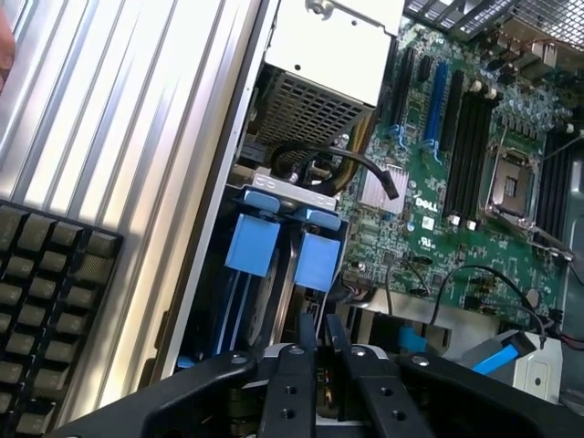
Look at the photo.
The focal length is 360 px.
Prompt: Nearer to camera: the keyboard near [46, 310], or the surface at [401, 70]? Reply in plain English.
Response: The keyboard near [46, 310].

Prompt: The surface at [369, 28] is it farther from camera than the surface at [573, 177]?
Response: No.

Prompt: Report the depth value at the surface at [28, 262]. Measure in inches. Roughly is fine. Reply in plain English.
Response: That's 10 in.

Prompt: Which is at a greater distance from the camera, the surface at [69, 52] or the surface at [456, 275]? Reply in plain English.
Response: The surface at [456, 275].

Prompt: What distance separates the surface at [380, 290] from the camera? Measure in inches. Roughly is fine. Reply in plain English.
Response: The surface at [380, 290] sits about 14 in away.

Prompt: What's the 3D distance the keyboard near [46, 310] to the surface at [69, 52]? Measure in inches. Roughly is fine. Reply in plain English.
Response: Best guess: 8 in.

